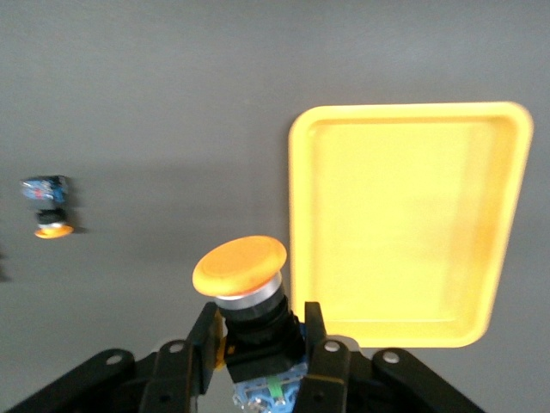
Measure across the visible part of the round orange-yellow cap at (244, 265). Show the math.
Real size ≈ 4.1 cm
Edges: (192, 283), (286, 252)
Apparent size = sqrt((286 - 192)^2 + (283 - 252)^2) = 99 px
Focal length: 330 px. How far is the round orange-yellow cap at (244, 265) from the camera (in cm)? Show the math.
Distance = focal length * real size / apparent size = 330 * 4.1 / 99 = 13.7 cm
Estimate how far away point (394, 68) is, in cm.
37.2
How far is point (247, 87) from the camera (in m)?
0.39
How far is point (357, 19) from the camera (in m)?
0.36
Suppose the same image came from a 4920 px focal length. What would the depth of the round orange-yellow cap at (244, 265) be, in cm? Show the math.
Distance = focal length * real size / apparent size = 4920 * 4.1 / 99 = 203.8 cm
